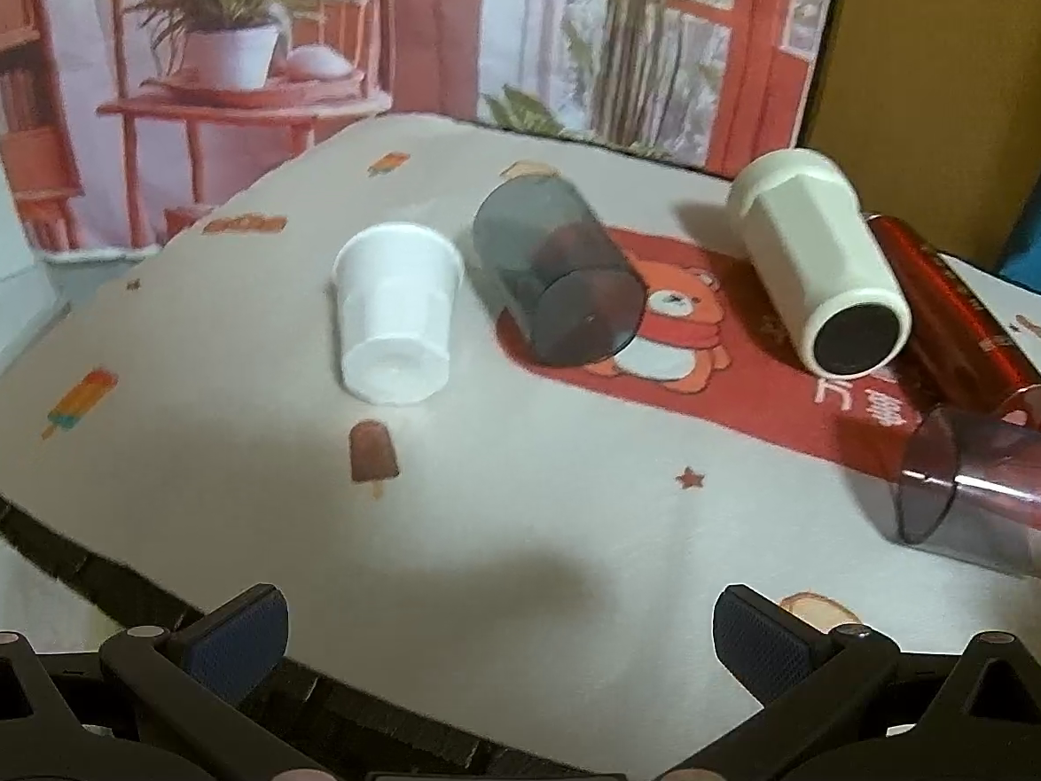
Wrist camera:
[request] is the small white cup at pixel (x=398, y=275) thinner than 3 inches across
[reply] Yes.
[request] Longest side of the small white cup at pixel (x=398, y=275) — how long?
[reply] 3.4 inches.
